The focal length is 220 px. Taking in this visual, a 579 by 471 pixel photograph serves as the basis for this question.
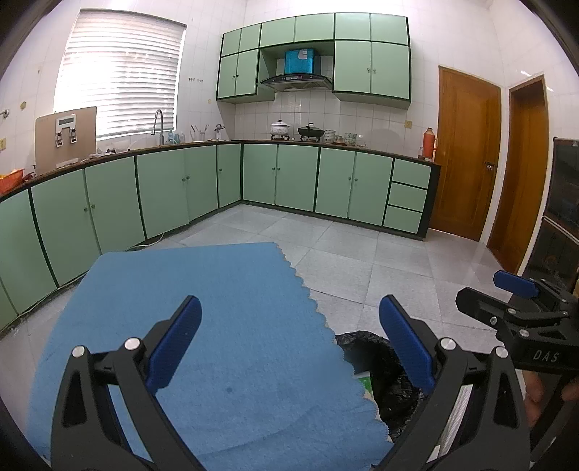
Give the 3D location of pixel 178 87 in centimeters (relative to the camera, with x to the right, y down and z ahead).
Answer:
(-126.8, -169.4, 183.3)

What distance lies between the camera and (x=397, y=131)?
212.5cm

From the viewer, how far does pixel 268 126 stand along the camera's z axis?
8.947 ft

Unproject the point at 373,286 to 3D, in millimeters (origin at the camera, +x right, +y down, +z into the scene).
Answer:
(514, 295, 1306)

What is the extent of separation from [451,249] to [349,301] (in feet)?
4.91

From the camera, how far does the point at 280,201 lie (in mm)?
2476

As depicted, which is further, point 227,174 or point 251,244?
point 227,174

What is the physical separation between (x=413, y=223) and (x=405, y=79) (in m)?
1.44

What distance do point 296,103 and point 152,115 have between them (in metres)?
1.74

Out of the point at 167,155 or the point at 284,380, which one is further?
the point at 167,155

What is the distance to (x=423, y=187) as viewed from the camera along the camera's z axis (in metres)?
1.77

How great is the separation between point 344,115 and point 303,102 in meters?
0.55

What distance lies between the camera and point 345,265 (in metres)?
1.51

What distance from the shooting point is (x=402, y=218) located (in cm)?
197.1

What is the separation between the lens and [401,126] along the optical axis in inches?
82.12

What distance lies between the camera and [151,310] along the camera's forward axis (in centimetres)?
34.4

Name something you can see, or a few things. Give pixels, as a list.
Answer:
- blue cloth (203, 326)
